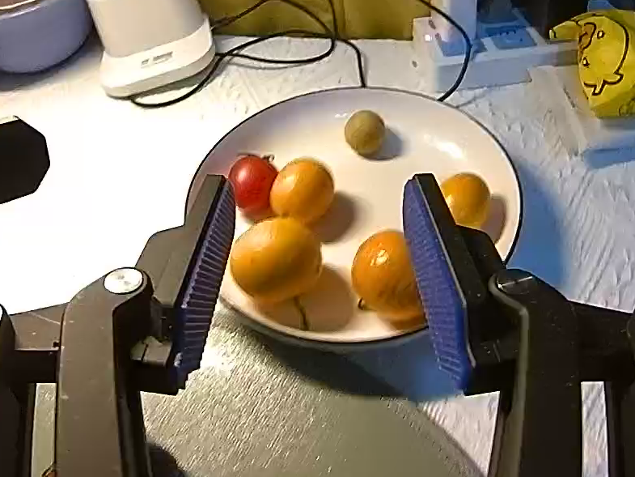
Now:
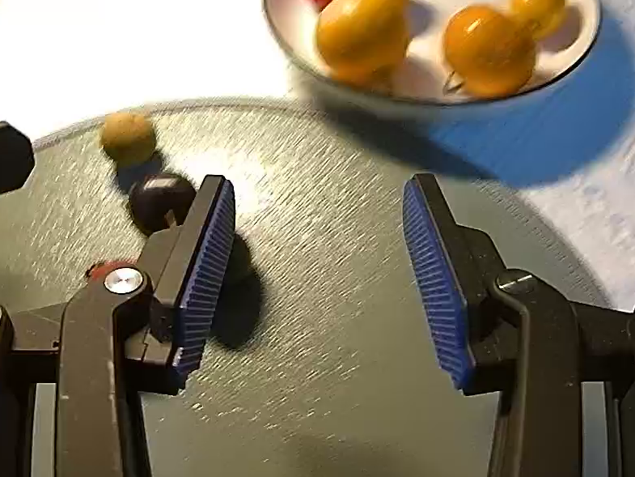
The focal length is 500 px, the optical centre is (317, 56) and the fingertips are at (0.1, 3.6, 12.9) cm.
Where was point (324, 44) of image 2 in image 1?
[239, 275]
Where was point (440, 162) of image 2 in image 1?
[353, 381]
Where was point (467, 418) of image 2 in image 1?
out of view
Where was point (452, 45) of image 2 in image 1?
[360, 275]
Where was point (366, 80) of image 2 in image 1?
[281, 310]
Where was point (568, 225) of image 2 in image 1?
[468, 439]
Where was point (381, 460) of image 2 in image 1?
out of view
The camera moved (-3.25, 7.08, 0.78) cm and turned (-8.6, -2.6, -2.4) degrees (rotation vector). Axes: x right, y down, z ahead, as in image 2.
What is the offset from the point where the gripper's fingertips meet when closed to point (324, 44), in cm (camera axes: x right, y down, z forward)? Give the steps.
In image 1: (239, 275)
Lens distortion: too large to triangulate
Depth ≈ 21.5 cm
Right of the camera = (x - centre x) × depth / focal length = (324 - 317) × 21.5 / 500 = 0.3 cm
Down from the camera = (y - centre y) × depth / focal length = (44 - 56) × 21.5 / 500 = -0.5 cm
From the fingertips = (right, down, depth) - fingertips = (0.3, -0.5, 21.5) - (0.1, 3.6, 12.9) = (0.2, -4.1, 8.6) cm
Between the fingers? no
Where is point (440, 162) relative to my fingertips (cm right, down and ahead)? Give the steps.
In image 1: (353, 381)
Lens distortion: too large to triangulate
Depth ≈ 20.1 cm
Right of the camera ≈ 5.2 cm
Down from the camera ≈ 4.4 cm
From the fingertips = (right, down, depth) - fingertips = (5.2, 4.4, 20.1) - (0.1, 3.6, 12.9) = (5.1, 0.8, 7.2) cm
Between the fingers? no
